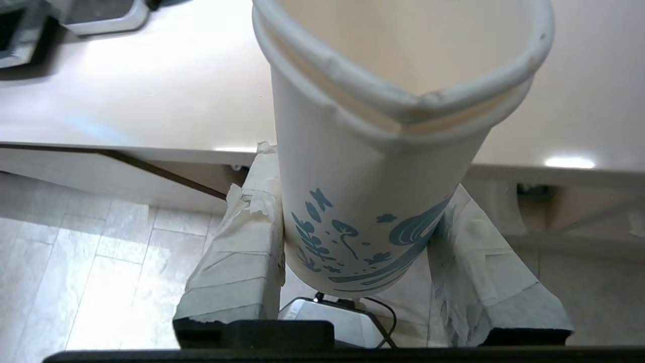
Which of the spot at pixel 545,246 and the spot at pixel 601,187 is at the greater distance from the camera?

The spot at pixel 545,246 is further away.

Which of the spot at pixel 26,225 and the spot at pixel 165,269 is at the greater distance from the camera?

The spot at pixel 26,225 is further away.

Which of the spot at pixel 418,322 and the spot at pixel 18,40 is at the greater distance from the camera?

The spot at pixel 418,322 is further away.

